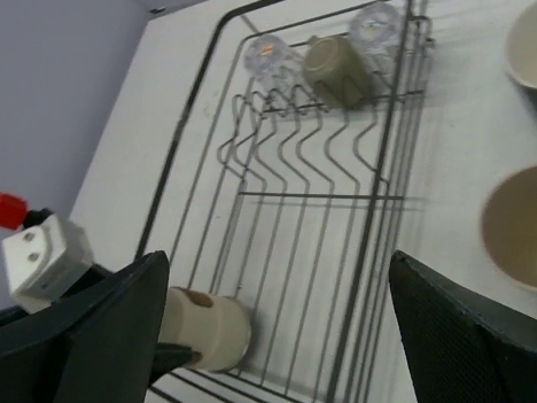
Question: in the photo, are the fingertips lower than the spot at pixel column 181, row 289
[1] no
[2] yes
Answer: [1] no

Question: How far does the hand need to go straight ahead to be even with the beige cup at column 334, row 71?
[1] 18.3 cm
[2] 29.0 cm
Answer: [2] 29.0 cm

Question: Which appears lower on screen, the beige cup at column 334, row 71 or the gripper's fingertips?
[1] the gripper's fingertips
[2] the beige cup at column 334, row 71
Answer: [1] the gripper's fingertips

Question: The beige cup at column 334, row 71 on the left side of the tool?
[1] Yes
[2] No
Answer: [2] No

